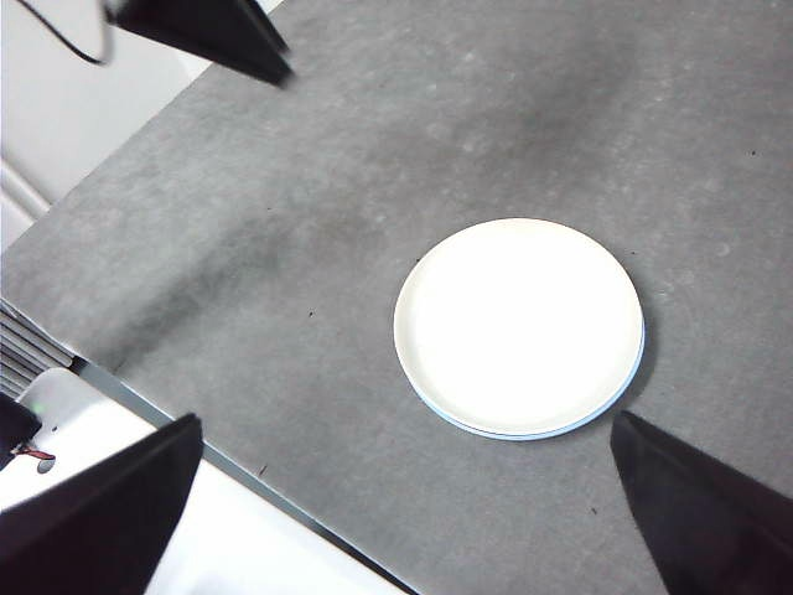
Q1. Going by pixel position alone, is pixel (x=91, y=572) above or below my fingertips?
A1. below

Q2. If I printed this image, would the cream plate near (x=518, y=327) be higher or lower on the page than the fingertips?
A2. higher

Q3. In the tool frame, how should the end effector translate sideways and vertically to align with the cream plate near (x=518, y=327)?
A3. right: 9.8 cm, down: 13.1 cm

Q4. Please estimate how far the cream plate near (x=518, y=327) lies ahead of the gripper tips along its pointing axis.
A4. approximately 34.0 cm

